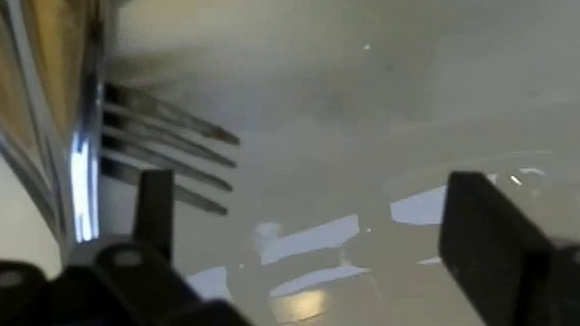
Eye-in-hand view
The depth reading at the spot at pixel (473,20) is 20 centimeters.
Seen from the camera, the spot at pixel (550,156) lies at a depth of 21 centimeters.
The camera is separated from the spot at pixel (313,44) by 20 centimeters.
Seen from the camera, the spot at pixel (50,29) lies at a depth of 17 centimeters.
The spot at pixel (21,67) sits 17 centimeters from the camera.
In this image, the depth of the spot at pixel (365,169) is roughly 21 centimeters.
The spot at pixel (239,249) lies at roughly 21 centimeters from the camera.
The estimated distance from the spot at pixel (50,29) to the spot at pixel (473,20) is 11 centimeters.
